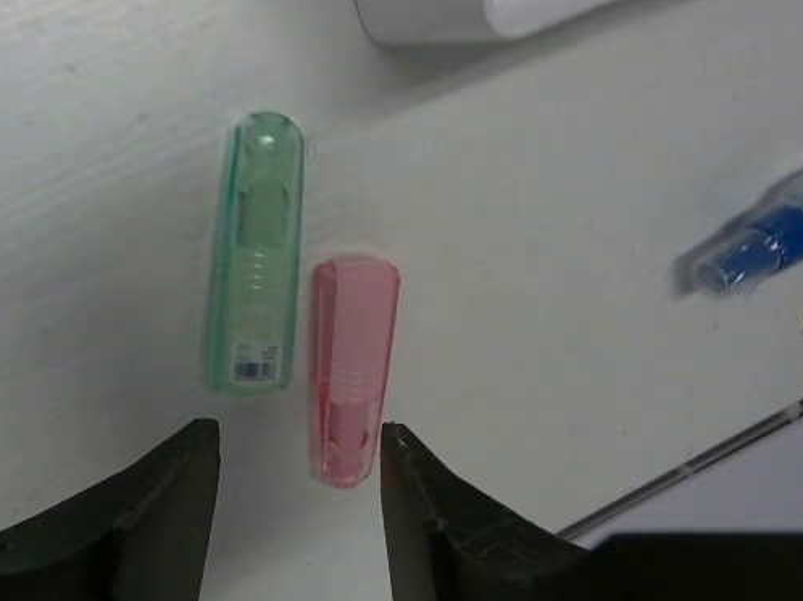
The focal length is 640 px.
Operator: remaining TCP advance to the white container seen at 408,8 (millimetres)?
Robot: That'd be 78 mm.
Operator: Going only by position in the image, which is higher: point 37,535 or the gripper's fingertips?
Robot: In the image, the gripper's fingertips appear higher than point 37,535.
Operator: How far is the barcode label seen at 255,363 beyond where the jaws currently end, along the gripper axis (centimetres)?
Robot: It's 4.4 cm.
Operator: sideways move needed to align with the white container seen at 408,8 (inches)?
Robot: Looks like 1.0 in right.
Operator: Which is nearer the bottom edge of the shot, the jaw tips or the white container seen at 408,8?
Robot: The jaw tips are closer to the bottom edge than the white container seen at 408,8.
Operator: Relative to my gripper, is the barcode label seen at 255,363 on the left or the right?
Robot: My answer: left.
